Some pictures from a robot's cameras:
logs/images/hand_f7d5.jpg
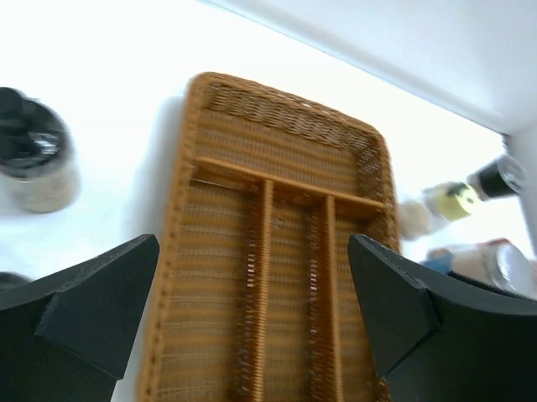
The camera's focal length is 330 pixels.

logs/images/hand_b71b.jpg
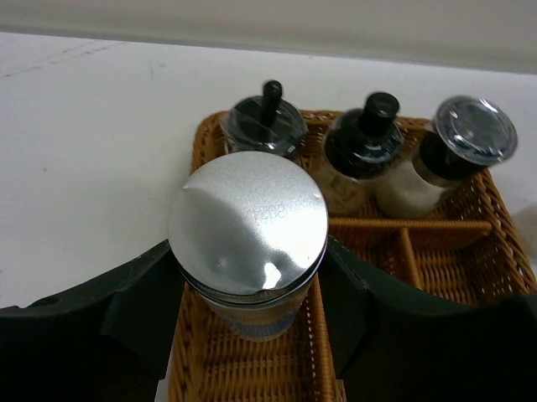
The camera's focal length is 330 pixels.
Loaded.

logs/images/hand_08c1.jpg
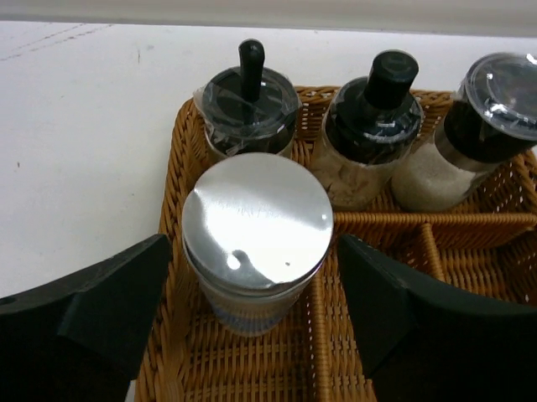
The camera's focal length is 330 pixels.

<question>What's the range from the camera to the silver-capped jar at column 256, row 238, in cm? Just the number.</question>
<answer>11.9</answer>
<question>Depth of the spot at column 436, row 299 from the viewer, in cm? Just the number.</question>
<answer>7.4</answer>
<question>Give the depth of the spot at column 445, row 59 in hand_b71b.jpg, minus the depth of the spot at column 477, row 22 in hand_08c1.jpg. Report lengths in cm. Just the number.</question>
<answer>7.6</answer>
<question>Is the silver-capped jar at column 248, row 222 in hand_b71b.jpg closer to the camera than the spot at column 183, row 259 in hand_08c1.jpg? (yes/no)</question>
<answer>Yes.</answer>
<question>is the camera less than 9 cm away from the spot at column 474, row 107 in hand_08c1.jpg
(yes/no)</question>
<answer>No.</answer>
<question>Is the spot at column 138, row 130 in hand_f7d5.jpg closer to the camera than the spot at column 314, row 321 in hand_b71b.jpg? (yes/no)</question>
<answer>No.</answer>
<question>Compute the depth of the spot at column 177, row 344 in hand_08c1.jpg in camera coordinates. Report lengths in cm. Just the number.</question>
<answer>21.5</answer>
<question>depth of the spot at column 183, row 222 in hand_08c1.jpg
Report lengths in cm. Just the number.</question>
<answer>12.3</answer>
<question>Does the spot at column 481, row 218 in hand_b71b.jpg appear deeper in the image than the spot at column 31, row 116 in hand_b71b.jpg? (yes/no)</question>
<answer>No.</answer>
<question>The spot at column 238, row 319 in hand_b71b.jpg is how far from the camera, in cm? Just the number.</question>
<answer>13.0</answer>
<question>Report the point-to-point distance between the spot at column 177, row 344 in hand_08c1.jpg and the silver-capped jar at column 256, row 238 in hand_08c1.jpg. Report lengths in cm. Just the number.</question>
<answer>13.5</answer>
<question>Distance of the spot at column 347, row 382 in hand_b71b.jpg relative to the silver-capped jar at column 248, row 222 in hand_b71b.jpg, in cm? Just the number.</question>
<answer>5.9</answer>
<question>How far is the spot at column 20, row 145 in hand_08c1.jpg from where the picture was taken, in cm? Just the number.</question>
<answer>32.5</answer>
